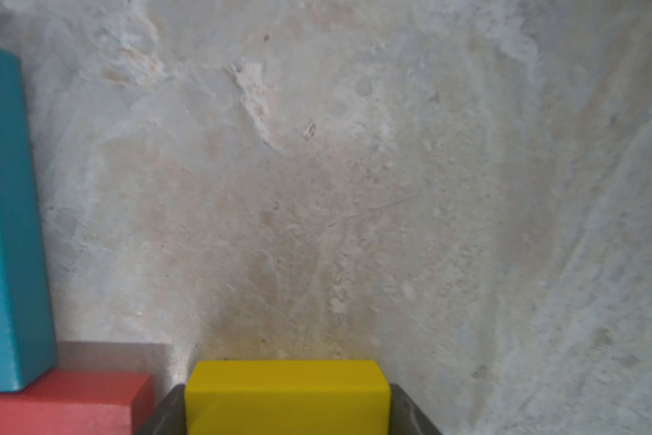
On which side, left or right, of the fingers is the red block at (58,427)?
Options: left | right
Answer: left
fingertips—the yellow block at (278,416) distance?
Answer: 1.4 centimeters
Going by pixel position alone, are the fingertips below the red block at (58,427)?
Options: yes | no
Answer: no
